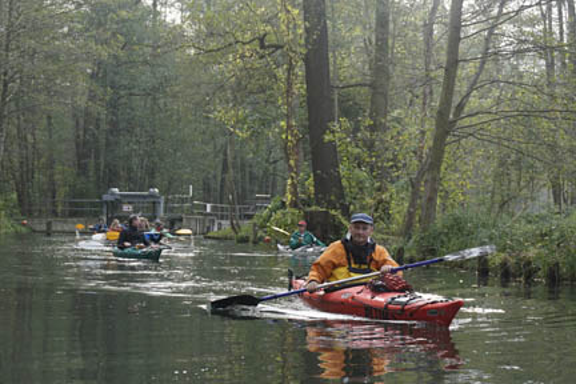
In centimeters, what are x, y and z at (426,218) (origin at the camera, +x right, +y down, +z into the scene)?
(284, 54, 1969)

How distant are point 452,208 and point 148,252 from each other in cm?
727

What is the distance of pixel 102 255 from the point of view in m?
23.2

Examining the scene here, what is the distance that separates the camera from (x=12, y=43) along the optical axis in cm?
3430

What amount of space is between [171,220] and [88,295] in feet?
101

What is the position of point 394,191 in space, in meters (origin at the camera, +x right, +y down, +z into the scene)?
(2.68, -0.01, 24.18)

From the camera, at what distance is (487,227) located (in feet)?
59.1

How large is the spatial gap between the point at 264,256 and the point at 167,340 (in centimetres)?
1529

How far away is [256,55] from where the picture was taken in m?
25.5

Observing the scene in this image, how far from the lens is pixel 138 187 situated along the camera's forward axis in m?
49.0

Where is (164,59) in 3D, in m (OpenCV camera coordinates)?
(-6.13, -6.59, 47.20)

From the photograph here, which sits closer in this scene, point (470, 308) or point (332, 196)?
point (470, 308)

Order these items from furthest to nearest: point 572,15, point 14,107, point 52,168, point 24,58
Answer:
1. point 52,168
2. point 14,107
3. point 24,58
4. point 572,15

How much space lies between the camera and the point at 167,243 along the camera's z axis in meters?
30.2

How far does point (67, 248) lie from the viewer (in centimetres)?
2634

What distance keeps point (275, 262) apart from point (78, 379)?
1496cm

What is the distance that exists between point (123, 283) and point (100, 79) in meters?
33.8

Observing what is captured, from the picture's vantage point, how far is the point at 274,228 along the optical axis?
26.1m

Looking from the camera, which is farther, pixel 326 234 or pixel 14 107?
pixel 14 107

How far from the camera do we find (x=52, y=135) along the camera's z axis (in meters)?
49.2

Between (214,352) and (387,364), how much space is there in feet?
4.80

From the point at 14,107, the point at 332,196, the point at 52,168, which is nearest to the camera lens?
the point at 332,196

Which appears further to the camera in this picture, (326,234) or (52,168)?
(52,168)
